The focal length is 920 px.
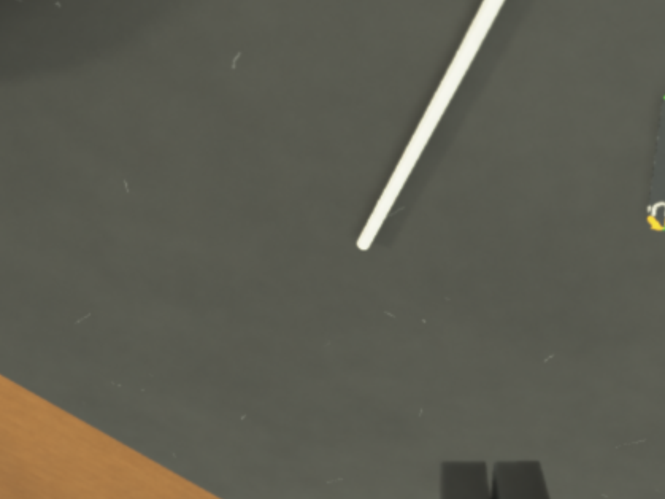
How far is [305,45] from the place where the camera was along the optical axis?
0.768ft

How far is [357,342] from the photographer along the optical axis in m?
0.354

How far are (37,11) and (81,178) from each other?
7.1cm

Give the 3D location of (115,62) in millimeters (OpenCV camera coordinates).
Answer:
(-60, -51, 256)

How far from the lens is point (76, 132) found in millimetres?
285

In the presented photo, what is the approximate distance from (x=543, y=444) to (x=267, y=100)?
21.3 cm

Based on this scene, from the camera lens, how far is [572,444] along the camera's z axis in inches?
15.15

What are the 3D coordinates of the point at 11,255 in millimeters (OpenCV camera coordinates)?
(-122, 2, 357)

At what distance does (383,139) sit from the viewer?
0.842ft

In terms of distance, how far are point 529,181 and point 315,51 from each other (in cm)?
7.1

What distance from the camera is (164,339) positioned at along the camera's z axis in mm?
387

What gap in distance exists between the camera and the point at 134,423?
47.0 centimetres

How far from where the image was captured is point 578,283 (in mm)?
292

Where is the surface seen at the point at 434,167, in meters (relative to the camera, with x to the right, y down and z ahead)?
(0.029, -0.023, 0.262)

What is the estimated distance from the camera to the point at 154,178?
296mm
